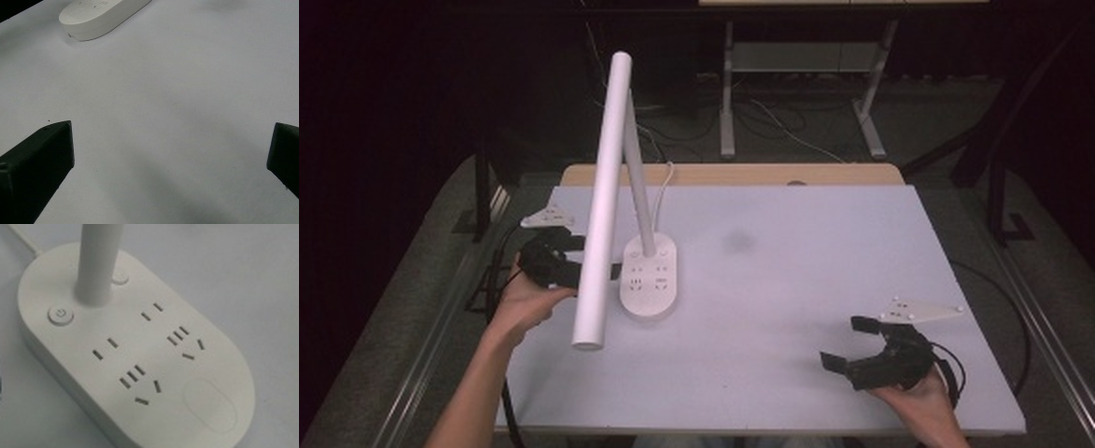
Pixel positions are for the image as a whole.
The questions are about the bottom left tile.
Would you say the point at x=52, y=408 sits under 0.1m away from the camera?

no

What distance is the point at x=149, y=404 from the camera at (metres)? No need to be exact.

0.20m

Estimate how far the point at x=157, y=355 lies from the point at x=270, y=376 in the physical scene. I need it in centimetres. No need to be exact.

10cm

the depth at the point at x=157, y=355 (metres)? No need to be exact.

0.21m

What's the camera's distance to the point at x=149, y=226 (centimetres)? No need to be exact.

32cm

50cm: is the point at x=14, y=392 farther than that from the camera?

no

